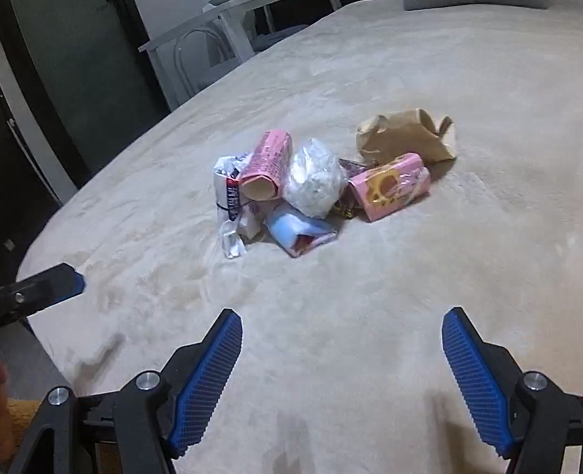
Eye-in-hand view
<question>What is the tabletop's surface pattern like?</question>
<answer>Pale with faint mottling</answer>
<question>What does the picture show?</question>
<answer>A small pile of wrappers, packets and crumpled scraps sits on a pale tabletop, with black and blue gripper fingers in the foreground.</answer>
<question>is the white printed wrapper at <229, 201> more distant from the lens than the spot at <151, 414>
Return a boolean.</question>
<answer>True</answer>
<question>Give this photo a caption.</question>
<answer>A gripper faces a little heap of litter on a light table.</answer>
<question>If I'm looking through this camera, how far away is the pink tube box at <265, 166>? Give it in meters. Roughly is fine.</question>
<answer>0.26 metres</answer>
<question>How far apart, point to point, are the spot at <277, 35> and the point at <404, 138>? Give it in meters. Roughly is fine.</question>
<answer>1.77 metres</answer>
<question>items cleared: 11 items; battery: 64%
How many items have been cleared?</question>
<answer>11 items</answer>
